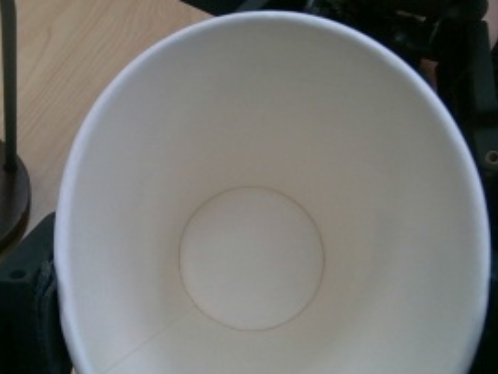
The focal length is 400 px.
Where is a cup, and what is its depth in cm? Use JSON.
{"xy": [268, 242], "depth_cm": 11.3}
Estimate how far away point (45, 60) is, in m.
0.338
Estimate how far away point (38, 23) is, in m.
0.366
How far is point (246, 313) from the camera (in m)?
0.112
